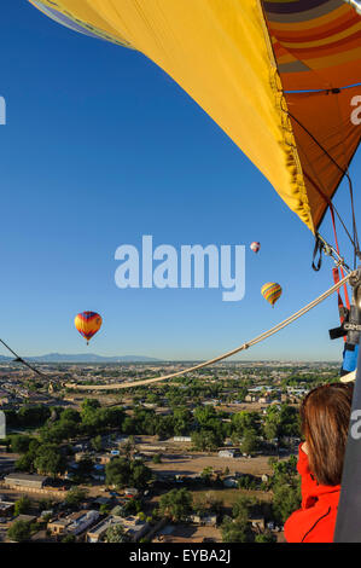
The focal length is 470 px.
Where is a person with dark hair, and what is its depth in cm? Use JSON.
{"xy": [320, 462], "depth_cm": 153.4}
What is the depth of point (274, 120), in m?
2.22
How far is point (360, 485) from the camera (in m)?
1.26
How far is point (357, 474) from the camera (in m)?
1.26
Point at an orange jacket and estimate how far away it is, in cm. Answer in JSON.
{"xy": [313, 509], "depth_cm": 153.0}
